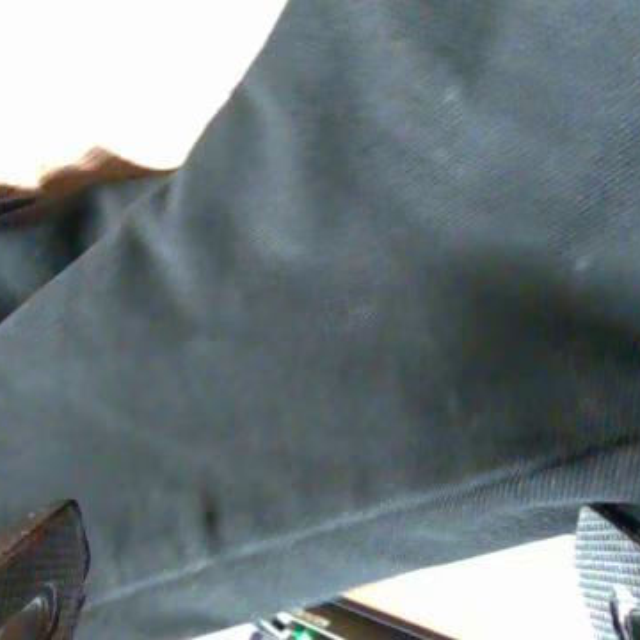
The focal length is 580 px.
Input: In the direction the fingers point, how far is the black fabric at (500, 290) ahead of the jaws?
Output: 22 mm
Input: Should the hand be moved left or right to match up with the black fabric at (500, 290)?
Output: Right
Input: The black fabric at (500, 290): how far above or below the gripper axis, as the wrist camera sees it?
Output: 34 mm up
